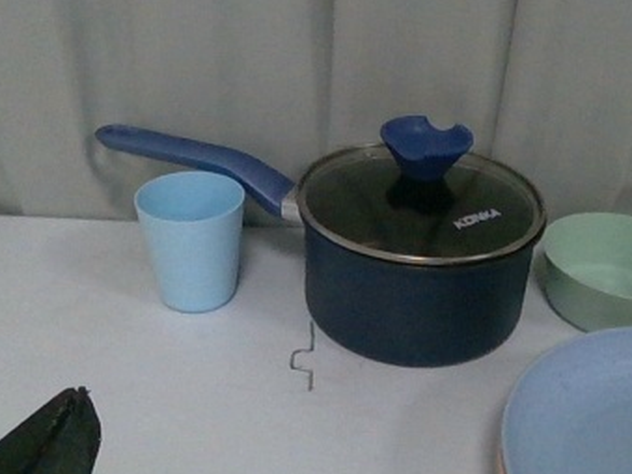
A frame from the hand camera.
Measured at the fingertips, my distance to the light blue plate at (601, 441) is 14.7 inches.
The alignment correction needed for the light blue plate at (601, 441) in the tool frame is 6.1 inches right and 9.7 inches down.
